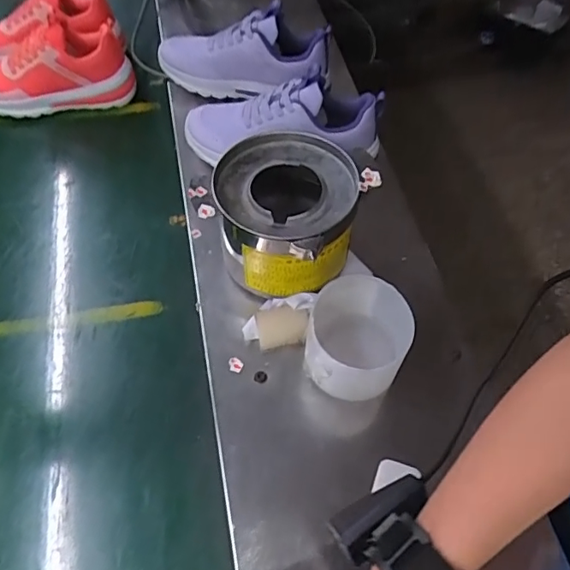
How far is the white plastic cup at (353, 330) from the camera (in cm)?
49.8
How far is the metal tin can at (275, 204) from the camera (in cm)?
56.1
